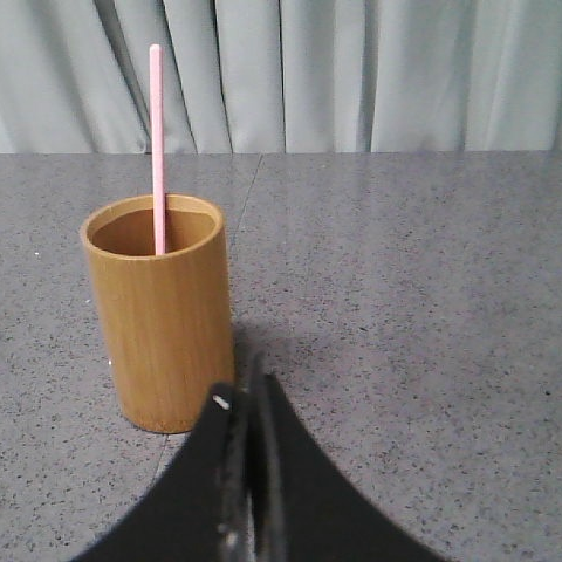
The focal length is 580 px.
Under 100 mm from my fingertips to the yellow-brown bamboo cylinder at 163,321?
No
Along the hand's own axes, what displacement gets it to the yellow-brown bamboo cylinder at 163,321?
Left: 43 mm, down: 67 mm, forward: 185 mm
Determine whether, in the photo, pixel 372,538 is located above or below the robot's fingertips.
Below
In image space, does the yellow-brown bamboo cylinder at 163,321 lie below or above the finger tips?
Above
